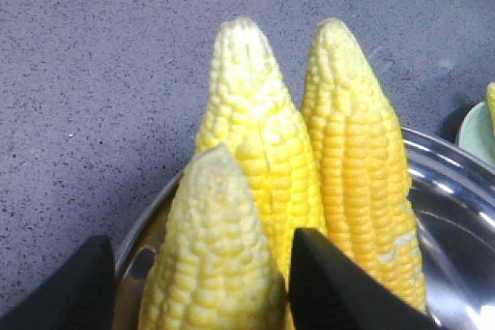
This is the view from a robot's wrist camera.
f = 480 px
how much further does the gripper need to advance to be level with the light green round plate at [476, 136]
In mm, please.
around 310 millimetres
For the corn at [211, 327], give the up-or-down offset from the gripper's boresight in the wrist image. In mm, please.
down: 15 millimetres
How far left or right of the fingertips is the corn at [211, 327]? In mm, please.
right: 2 millimetres
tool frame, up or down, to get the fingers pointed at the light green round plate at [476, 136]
down
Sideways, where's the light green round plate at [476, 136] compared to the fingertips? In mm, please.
right: 257 millimetres
